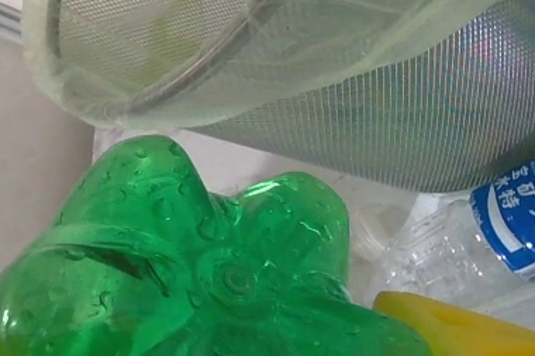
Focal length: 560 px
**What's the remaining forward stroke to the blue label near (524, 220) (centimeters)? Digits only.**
18.5

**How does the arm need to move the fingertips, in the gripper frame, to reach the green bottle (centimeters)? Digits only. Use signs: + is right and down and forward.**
[-0.2, -1.8, -1.6]

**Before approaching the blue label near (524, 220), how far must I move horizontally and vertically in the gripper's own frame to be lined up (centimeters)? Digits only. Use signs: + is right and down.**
[18.3, 11.1]

